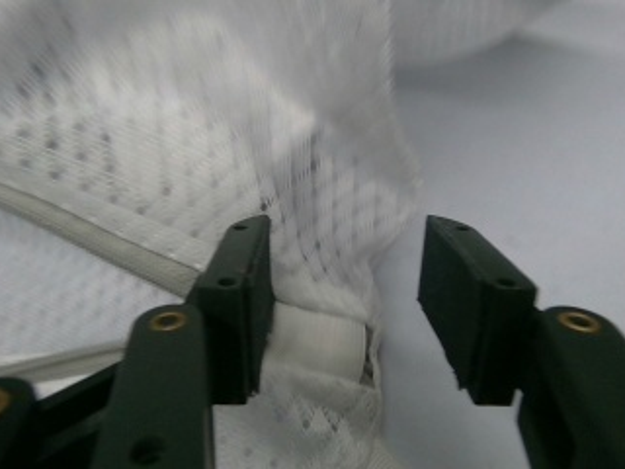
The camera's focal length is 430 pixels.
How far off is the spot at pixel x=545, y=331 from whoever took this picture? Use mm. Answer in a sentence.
The spot at pixel x=545, y=331 lies at roughly 67 millimetres from the camera.

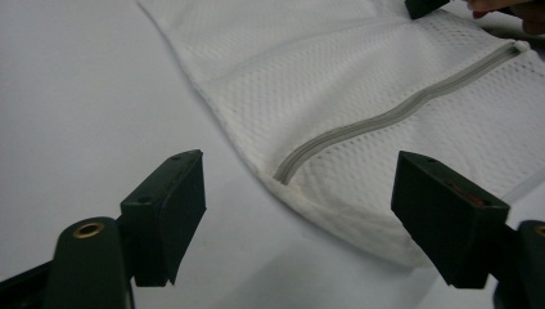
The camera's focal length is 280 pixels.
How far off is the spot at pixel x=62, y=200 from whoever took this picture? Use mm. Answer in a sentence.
The spot at pixel x=62, y=200 lies at roughly 152 millimetres from the camera.

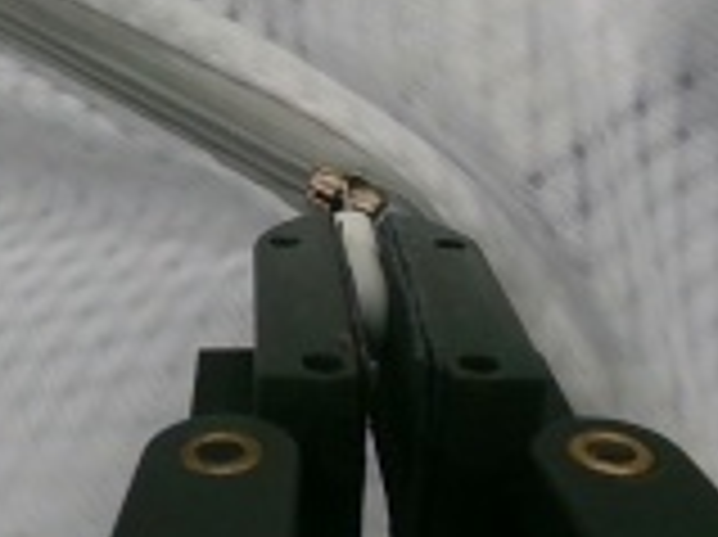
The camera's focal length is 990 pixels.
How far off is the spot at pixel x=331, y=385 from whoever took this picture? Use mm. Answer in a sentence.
The spot at pixel x=331, y=385 lies at roughly 78 millimetres from the camera.

